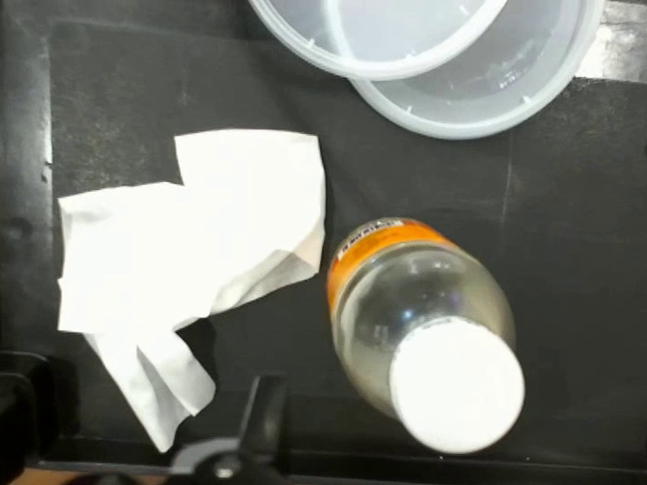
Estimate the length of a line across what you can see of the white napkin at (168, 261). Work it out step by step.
Actual size ~ 13.1 cm
Edges: (92, 348), (284, 132)
Size in the image = sqrt((284 - 92)**2 + (348 - 132)**2) = 289 px
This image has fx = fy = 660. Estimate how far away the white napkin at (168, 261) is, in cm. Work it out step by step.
Depth = focal length * actual size / size in the image = 660 * 13.1 / 289 = 29.9 cm
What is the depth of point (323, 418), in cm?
33.7
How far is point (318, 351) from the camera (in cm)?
32.7
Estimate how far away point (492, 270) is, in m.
0.32
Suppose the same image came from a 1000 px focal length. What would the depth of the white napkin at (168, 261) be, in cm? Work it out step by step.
Depth = focal length * actual size / size in the image = 1000 * 13.1 / 289 = 45.3 cm
